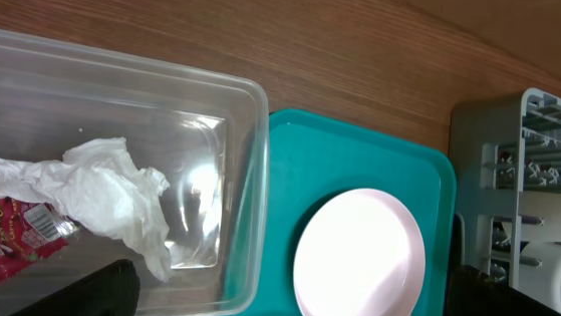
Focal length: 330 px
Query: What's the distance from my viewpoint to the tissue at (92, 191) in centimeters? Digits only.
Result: 26.3
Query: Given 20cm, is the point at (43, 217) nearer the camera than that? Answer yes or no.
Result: no
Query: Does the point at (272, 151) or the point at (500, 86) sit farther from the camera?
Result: point at (500, 86)
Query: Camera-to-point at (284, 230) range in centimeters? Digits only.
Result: 37.4
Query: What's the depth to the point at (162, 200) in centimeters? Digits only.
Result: 33.2
